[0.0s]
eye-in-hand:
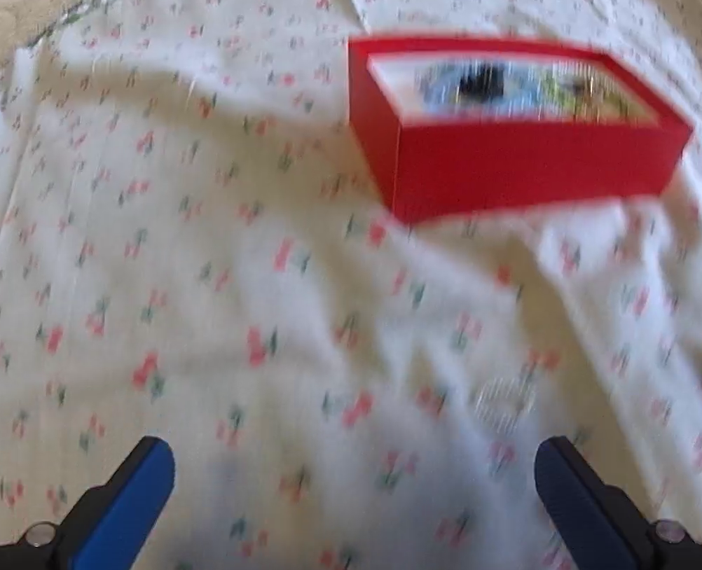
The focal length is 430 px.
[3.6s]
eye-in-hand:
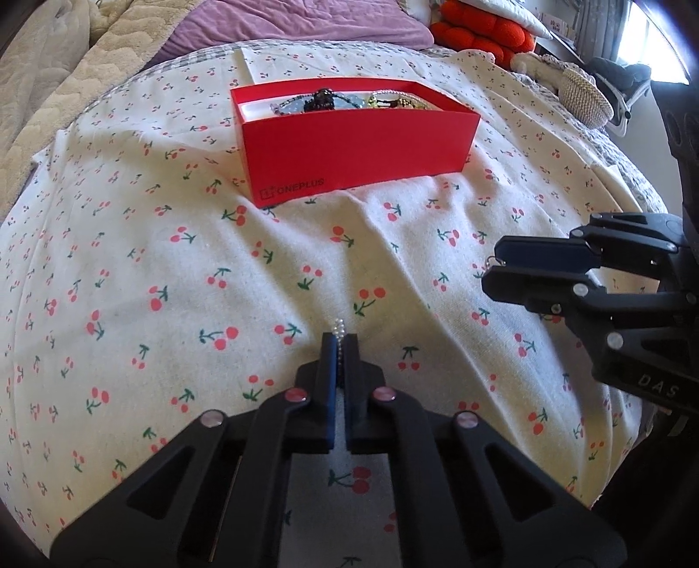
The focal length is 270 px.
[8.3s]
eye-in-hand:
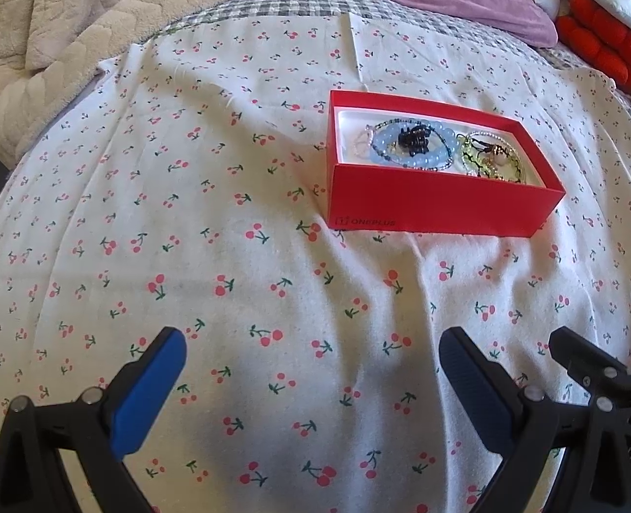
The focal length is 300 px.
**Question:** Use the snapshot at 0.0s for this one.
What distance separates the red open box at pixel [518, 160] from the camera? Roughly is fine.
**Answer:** 174 millimetres

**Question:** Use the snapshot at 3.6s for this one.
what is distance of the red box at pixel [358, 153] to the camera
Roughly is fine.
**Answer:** 157 millimetres

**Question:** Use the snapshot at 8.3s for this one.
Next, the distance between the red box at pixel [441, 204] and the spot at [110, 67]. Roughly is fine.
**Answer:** 493 millimetres

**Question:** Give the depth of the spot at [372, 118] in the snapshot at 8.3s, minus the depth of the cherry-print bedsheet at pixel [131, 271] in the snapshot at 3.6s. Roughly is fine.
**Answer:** 90 millimetres

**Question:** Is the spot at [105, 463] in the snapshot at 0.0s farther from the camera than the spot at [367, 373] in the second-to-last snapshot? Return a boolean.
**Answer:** True

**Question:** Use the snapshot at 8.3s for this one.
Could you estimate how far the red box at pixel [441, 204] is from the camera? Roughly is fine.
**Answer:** 182 millimetres

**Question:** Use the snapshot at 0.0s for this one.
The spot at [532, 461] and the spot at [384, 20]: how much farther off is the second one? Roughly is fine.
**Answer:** 178 millimetres

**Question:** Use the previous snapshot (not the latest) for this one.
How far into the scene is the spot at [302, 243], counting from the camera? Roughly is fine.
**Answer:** 147 millimetres

